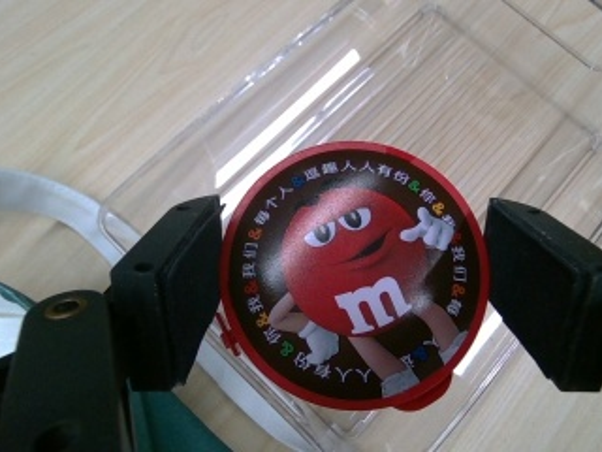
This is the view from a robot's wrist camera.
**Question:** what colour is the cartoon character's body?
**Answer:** Red

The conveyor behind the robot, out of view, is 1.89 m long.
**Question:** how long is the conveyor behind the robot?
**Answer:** 1.89 m

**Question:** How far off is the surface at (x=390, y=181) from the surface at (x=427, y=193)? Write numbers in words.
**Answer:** one centimetre

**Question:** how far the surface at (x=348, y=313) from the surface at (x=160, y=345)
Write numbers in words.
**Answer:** four centimetres

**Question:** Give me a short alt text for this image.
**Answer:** A wrist-camera view of black gripper fingers on either side of a round candy container, above a clear plastic tray on a wooden surface.

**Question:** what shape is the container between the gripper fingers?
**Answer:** It's round, with a small tab sticking out at the rim.

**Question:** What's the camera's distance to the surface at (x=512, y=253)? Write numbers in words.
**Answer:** nine centimetres

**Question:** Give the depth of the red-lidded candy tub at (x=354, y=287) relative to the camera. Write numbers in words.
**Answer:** nine centimetres

